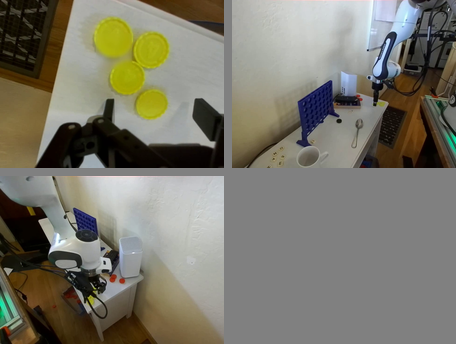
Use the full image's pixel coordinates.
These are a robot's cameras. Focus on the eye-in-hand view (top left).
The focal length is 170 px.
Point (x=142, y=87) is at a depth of 16.0 centimeters.
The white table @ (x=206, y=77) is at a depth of 16.2 centimeters.
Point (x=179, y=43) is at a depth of 15.0 centimeters.
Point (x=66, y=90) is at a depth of 15.5 centimeters.
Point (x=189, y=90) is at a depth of 16.6 centimeters.
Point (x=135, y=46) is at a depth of 14.3 centimeters.
